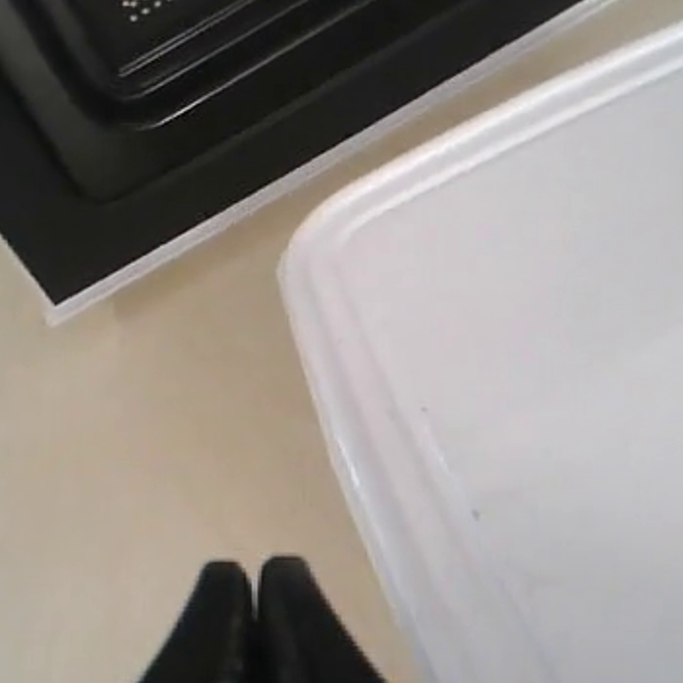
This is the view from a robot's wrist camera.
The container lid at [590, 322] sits 0.244 m from the camera.
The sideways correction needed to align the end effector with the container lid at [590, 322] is 0.087 m right.
